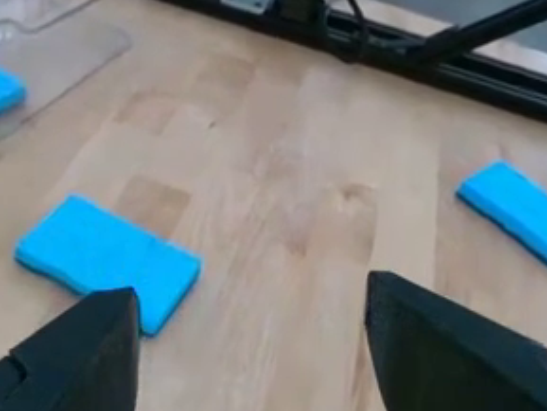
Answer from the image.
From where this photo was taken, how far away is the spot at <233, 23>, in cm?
67.6 centimetres

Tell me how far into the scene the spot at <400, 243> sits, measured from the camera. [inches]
19.0 inches

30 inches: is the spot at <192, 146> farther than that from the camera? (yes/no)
no

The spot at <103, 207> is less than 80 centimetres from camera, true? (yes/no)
yes

